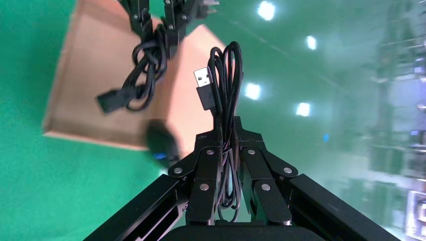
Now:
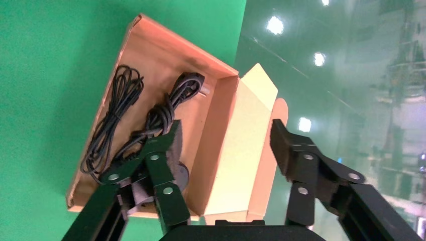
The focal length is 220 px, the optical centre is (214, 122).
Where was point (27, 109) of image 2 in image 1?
[3, 62]
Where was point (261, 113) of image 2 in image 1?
hidden
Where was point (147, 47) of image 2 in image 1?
[102, 15]
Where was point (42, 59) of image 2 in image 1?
[12, 23]
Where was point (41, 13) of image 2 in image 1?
out of view
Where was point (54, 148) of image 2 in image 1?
[29, 94]
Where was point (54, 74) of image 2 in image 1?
[23, 36]
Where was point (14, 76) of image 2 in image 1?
out of view
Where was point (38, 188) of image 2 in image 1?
[19, 124]
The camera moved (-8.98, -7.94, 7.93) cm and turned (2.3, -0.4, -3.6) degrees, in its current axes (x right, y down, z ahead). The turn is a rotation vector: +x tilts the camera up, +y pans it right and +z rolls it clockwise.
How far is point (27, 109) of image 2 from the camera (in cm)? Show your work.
Same point in image 1: (3, 62)
Lens distortion: small
Corrected for the turn = (3, 62) rotated by (-2.3, 0.4, 3.6) degrees = (12, 59)
Disparity in y = 59 − 109 = -50 px
Pixels from centre = 59 − 122 = -63 px
Depth = (focal length × move down − pixels from centre × move ahead) / disparity = (220 × (-7.94) − (-63) × 7.93) / (-50) = (-1746.8 − (-499.59)) / (-50) = -1247.21 / (-50) = 24.9 cm
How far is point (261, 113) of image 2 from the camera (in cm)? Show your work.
Same point in image 1: hidden, so can't triangulate
Depth ≈ 48.0 cm
